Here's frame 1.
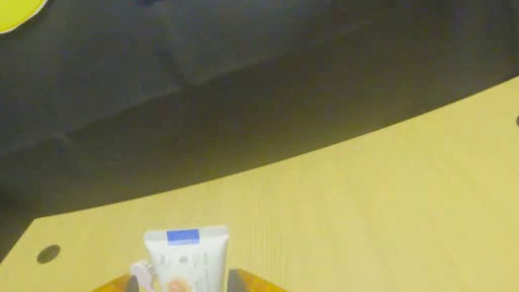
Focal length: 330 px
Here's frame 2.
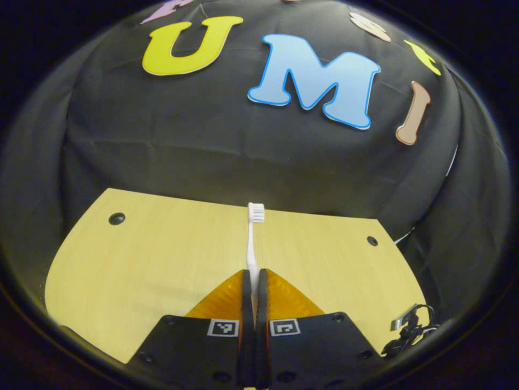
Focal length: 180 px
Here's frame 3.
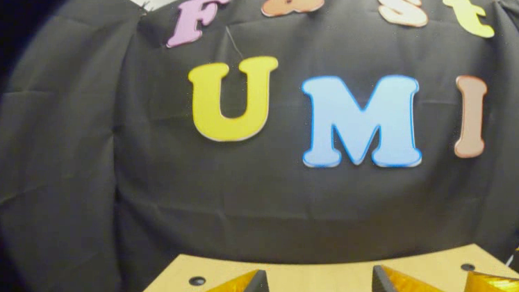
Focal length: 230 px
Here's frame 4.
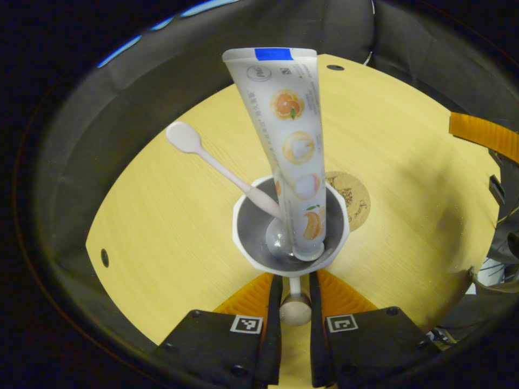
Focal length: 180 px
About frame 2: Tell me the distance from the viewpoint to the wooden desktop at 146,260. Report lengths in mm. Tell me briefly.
Its depth is about 312 millimeters.

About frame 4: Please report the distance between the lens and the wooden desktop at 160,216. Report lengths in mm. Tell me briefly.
284 millimeters.

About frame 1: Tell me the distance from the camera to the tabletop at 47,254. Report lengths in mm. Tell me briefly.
Close to 463 millimeters.

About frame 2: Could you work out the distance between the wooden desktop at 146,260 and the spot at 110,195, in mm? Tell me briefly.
Best guess: 358 millimeters.

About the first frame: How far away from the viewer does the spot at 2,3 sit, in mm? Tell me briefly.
The depth is 455 millimeters.

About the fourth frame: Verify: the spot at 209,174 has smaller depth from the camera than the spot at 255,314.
no

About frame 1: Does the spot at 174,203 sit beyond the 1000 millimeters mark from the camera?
no

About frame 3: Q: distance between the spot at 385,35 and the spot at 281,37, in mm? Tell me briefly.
Around 373 millimeters.

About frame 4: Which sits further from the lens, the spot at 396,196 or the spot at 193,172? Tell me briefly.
The spot at 193,172, it's more distant.

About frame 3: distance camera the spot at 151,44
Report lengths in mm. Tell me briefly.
Around 916 millimeters.

